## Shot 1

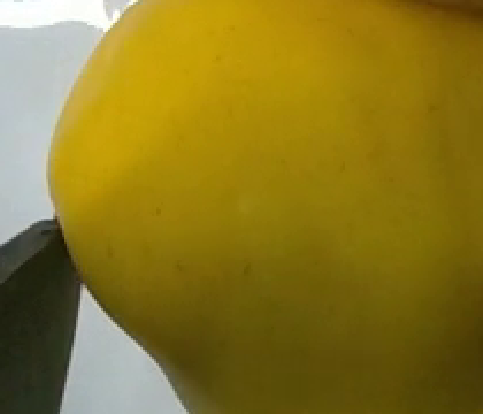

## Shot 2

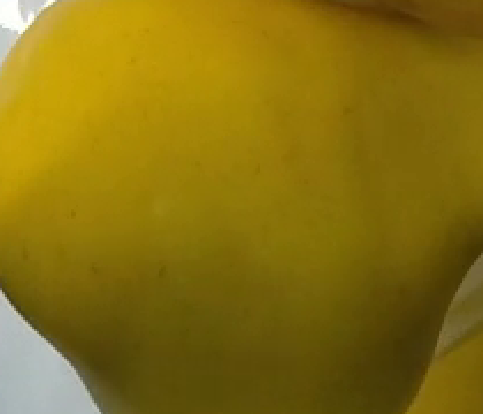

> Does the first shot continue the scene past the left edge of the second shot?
Yes
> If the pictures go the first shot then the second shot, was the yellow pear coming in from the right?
Yes
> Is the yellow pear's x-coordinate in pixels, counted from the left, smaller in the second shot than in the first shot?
Yes
